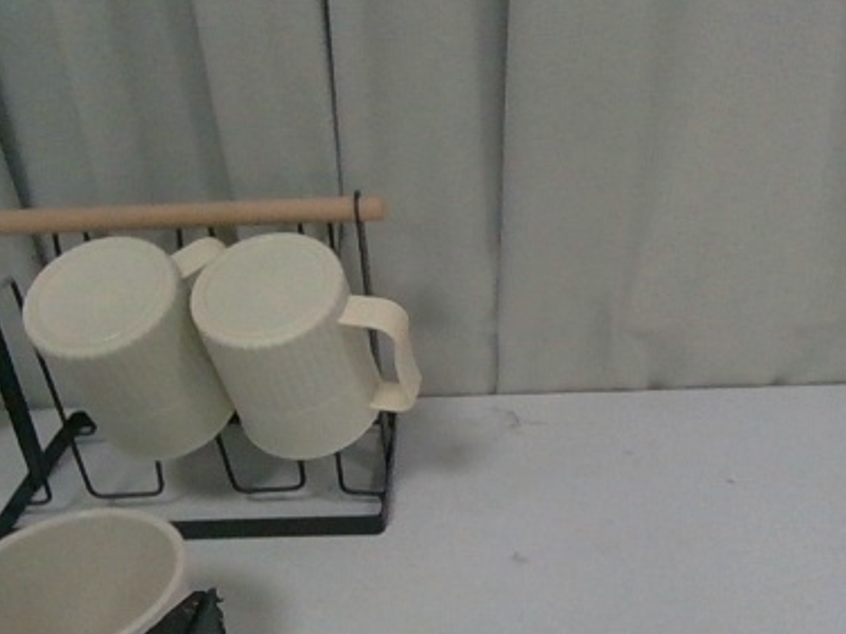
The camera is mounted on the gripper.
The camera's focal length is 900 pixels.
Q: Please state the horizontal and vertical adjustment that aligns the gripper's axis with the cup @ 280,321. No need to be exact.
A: left: 10 centimetres / down: 11 centimetres
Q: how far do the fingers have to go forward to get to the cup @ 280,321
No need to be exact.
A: 31 centimetres
